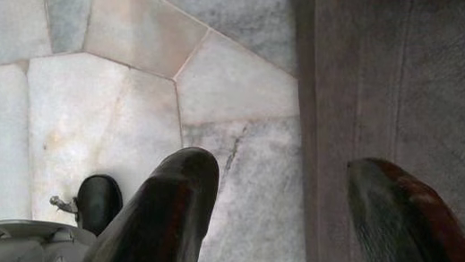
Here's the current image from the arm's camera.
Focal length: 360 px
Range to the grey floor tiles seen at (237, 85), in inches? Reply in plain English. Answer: The range from the camera to the grey floor tiles seen at (237, 85) is 26.6 in.
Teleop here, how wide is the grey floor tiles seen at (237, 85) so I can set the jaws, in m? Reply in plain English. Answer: Measured across, the grey floor tiles seen at (237, 85) comes to 0.145 m.
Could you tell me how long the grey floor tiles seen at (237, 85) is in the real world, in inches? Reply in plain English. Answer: From one end to the other, the grey floor tiles seen at (237, 85) is roughly 8.3 in.
